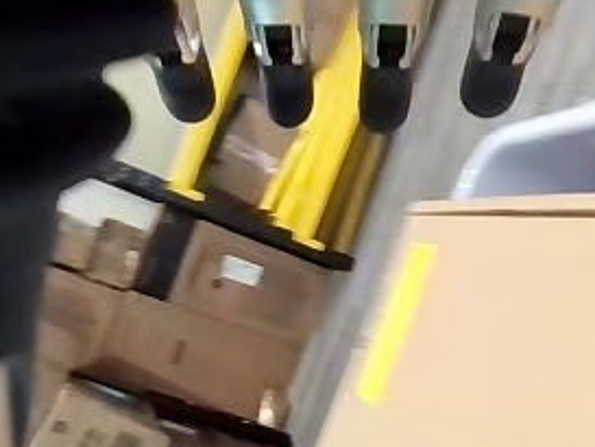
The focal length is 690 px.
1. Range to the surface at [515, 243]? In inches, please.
14.1 inches.
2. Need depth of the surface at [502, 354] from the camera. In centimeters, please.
33.0 centimeters.
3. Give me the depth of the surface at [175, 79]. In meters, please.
0.147 meters.
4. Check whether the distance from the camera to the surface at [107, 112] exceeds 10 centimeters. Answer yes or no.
No.
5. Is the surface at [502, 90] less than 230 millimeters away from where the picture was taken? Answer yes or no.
Yes.
